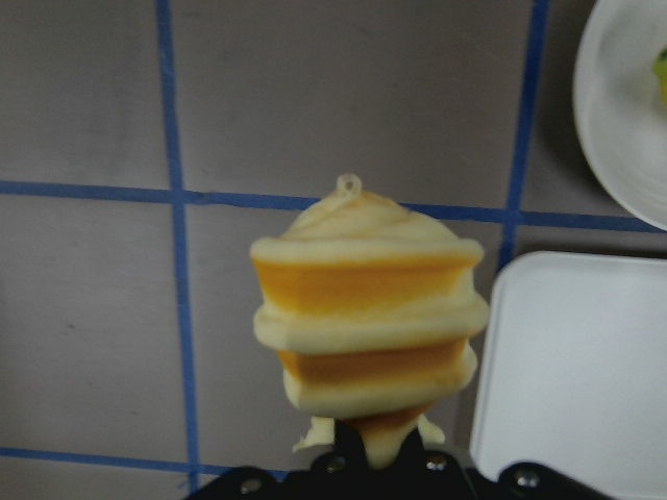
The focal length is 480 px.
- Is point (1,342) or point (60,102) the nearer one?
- That's point (60,102).
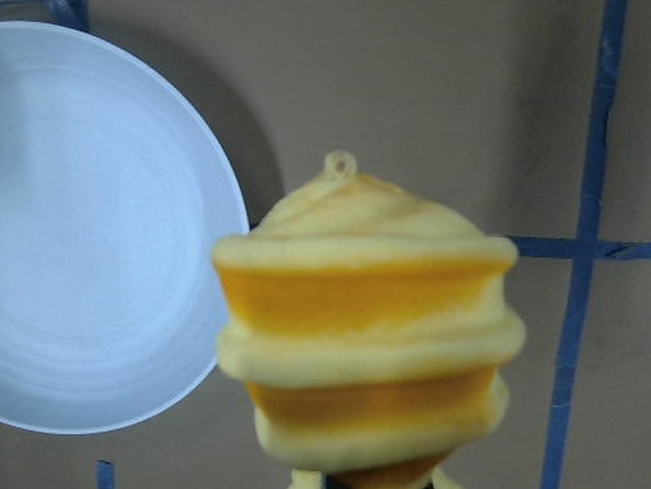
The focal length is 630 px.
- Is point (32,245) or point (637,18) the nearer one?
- That's point (637,18).
